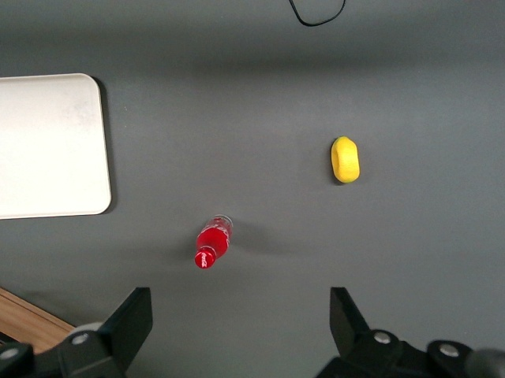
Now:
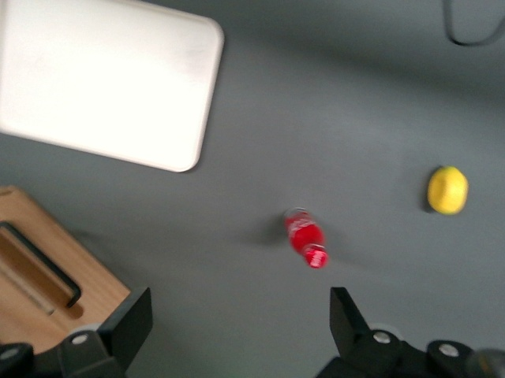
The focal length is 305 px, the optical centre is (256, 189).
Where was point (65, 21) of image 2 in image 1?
out of view
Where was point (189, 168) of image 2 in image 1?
[107, 207]
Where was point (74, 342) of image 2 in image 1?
on the gripper
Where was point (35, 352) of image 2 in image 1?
on the gripper
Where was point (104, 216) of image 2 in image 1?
[47, 272]
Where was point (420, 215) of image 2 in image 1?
[331, 189]
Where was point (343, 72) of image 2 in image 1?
[217, 82]
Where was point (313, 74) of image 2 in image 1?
[190, 92]
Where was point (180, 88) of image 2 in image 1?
[78, 139]
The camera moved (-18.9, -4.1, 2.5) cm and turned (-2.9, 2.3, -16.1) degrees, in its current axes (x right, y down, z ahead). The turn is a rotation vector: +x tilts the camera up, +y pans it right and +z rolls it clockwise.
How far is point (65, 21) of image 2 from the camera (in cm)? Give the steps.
In image 1: out of view, so can't triangulate
Depth ≈ 52.3 cm
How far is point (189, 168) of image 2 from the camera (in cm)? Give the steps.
In image 1: (107, 207)
Lens distortion: small
Corrected for the turn = (107, 207) rotated by (2.9, -2.3, 16.1) degrees = (94, 147)
Parallax in x = 94 - 189 = -95 px
Pixels from centre = 94 - 256 = -162 px
Depth = (focal length · move right - pixels from centre · move ahead) / parallax = (305 · (-18.9) - (-162) · 2.5) / (-95) = (-5764.5 - (-405)) / (-95) = -5359.5 / (-95) = 56.4 cm
